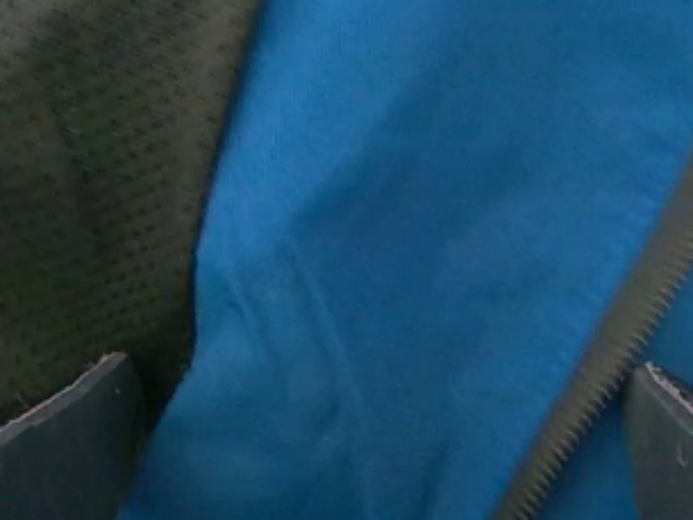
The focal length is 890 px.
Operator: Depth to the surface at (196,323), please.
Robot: 15.0 cm
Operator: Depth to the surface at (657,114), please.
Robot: 14.5 cm
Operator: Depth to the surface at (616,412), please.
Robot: 14.5 cm
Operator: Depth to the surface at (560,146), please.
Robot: 14.7 cm
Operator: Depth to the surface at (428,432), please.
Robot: 14.7 cm
